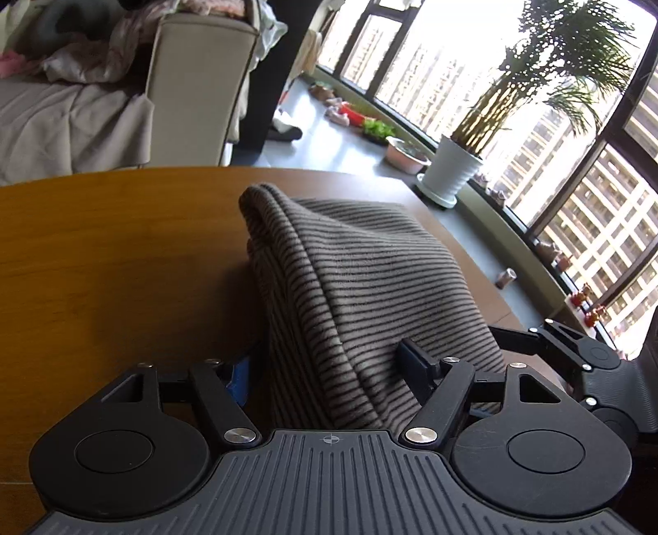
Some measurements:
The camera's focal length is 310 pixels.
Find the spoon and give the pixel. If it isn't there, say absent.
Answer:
absent
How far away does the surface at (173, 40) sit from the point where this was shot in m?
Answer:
0.46
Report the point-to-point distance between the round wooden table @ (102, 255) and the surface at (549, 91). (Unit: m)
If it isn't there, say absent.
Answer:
2.18
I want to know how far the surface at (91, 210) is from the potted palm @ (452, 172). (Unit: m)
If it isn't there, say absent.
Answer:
1.91
